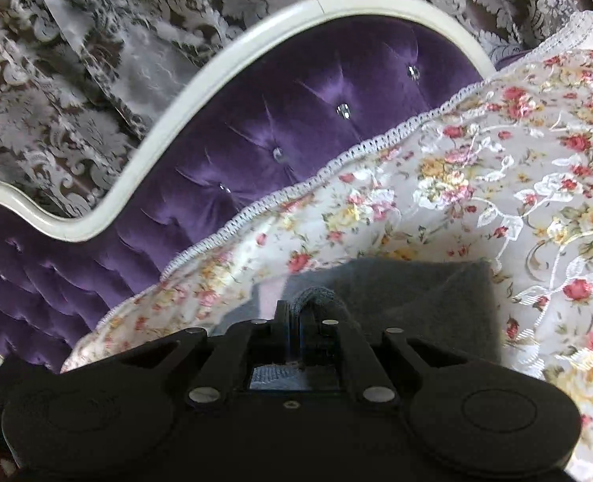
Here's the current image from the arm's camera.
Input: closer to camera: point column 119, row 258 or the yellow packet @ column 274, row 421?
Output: no yellow packet in view
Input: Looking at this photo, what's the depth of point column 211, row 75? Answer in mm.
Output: 317 mm
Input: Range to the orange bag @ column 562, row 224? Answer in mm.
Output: orange bag not visible
